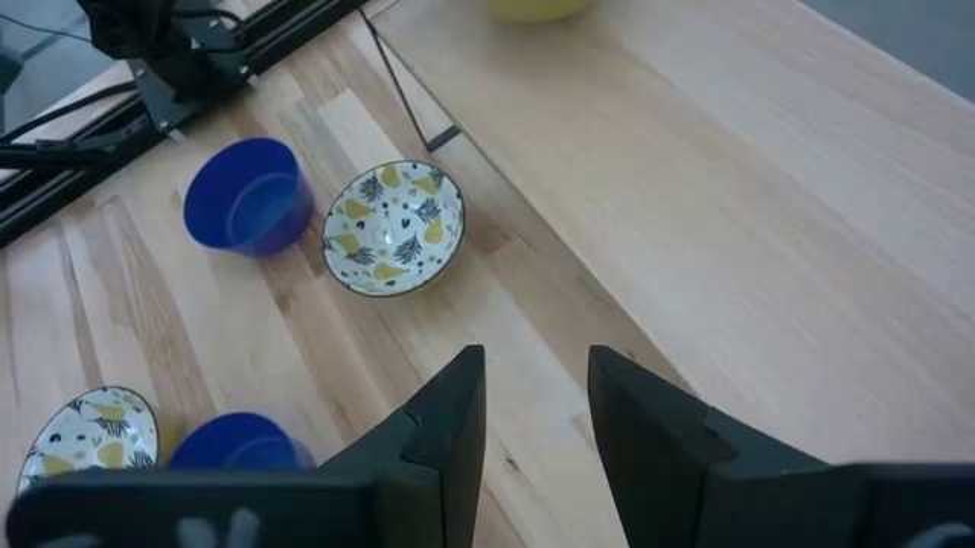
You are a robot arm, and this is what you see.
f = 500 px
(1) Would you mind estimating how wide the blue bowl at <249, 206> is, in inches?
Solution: 4.8 in
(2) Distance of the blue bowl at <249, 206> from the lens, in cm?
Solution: 50.1 cm
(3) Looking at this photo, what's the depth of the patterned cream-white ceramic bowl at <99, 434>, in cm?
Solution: 40.8 cm
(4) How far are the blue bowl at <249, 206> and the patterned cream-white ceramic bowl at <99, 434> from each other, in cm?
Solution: 23.7 cm
